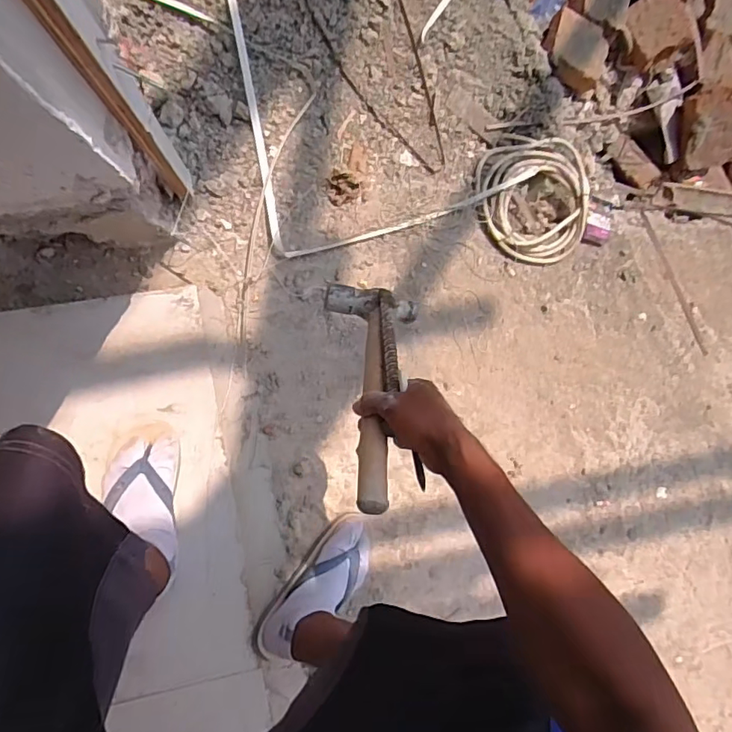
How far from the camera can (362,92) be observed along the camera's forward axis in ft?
2.89

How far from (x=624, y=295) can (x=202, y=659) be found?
100.0cm

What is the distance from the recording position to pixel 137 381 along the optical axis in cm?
77.9

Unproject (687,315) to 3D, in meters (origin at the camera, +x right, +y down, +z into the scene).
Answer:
(0.668, -0.105, 1.110)

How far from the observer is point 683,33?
1005mm

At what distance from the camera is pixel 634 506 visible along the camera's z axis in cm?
109.9

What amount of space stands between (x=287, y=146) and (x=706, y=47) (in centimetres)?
86.8

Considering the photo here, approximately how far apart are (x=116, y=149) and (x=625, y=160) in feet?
3.35

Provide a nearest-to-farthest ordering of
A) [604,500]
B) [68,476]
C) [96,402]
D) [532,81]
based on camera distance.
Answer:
[68,476] → [96,402] → [532,81] → [604,500]

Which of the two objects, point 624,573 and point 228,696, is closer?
point 228,696

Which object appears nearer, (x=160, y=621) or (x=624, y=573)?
(x=160, y=621)

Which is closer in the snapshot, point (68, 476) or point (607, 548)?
point (68, 476)

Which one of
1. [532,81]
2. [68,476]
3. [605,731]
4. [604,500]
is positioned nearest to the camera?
[605,731]

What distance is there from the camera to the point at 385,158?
2.922ft

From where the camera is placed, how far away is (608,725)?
1.098ft

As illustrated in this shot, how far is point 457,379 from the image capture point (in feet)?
3.11

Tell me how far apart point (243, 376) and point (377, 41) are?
23.21 inches

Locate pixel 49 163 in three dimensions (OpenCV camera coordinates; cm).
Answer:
(-26.6, -17.0, 44.9)

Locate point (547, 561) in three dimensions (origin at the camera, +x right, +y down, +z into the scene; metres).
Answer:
(0.135, 0.145, 0.397)

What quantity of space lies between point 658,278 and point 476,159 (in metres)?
0.46

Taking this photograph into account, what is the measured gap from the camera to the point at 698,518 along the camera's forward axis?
1149 millimetres

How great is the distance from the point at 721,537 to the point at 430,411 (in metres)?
1.04

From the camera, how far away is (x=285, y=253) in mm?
844
